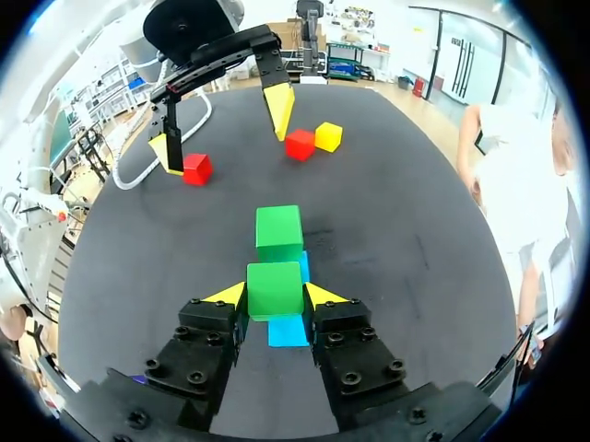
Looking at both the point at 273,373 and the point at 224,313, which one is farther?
the point at 273,373

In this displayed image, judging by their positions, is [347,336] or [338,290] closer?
[347,336]

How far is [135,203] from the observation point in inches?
8.86

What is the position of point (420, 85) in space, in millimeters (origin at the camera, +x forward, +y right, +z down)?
(2611, 2901, -2725)

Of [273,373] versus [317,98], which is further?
[317,98]

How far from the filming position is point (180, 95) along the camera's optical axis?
0.154m

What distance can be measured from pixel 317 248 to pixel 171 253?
5.89 inches

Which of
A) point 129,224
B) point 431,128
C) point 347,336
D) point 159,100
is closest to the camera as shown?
point 347,336

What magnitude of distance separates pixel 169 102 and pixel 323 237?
0.661 feet

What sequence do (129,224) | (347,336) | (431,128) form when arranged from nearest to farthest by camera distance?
(347,336) → (129,224) → (431,128)

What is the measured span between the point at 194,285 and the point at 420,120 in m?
3.146

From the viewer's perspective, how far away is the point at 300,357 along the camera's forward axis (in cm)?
12.2

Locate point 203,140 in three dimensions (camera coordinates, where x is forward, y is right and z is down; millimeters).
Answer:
(305, -139, -131)

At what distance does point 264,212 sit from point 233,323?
0.081 metres

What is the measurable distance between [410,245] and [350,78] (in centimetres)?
401.0

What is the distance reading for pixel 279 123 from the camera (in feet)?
0.388

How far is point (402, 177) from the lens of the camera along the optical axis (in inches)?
9.26

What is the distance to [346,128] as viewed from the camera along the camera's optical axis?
310 millimetres

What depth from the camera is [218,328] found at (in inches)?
2.50

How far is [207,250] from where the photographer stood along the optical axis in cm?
18.1

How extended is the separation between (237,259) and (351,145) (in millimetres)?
237

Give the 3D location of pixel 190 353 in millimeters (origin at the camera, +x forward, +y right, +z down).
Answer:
(50, -32, 48)

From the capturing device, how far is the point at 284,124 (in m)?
0.121
